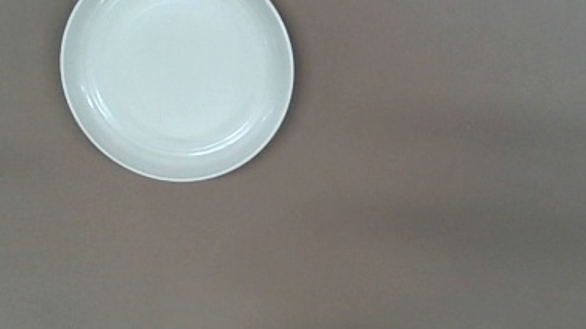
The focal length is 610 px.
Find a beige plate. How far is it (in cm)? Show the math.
Location: (176, 65)
Opposite edges: (60, 67), (295, 67)
Span in pixels = 295 - 60 = 235 px
Actual span ≈ 20.1 cm
Distance = focal length * actual span / span in pixels = 610 * 20.1 / 235 = 52.2 cm
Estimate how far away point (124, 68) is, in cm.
53.6
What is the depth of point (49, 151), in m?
0.57
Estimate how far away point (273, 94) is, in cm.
53.4
